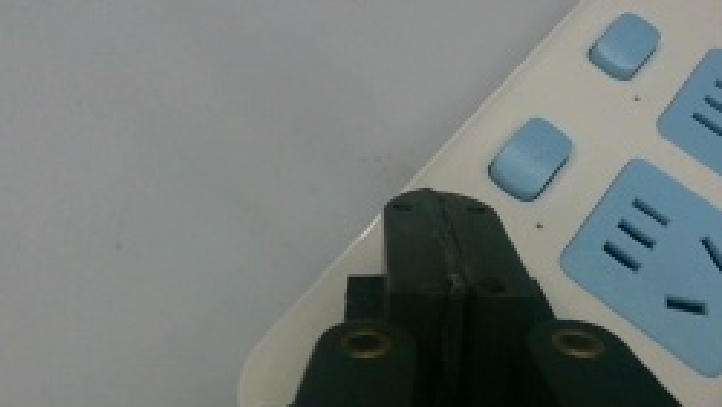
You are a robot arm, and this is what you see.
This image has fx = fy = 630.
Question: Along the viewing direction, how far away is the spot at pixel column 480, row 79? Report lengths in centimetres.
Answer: 17.1 centimetres from the camera.

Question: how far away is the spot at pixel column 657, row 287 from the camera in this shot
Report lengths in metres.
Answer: 0.114 metres or so.

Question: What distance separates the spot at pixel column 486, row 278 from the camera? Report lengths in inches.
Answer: Depth: 3.0 inches.

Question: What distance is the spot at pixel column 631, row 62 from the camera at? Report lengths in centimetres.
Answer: It's about 13.7 centimetres away.

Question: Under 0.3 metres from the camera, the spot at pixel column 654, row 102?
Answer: yes

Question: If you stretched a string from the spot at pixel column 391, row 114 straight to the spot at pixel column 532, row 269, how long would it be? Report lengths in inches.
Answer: Best guess: 2.6 inches.

